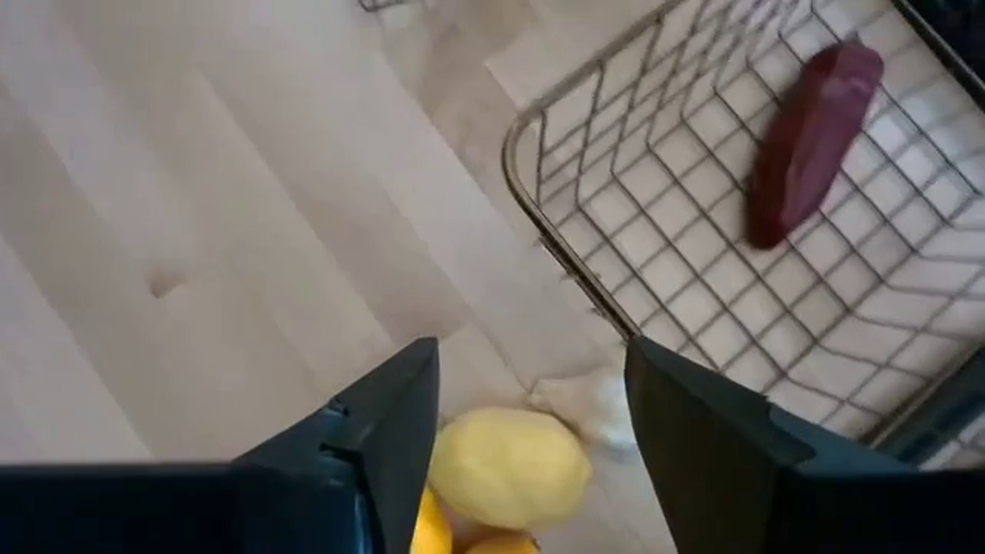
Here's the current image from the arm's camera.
> Left or right: which way does the yellow lemon at (511, 468) travel to reach the glossy dark red elongated pepper at (816, 128) in this shot?
Right.
> in the photo, does the yellow lemon at (511, 468) have to go down or up to get to the glossy dark red elongated pepper at (816, 128)?
Up.
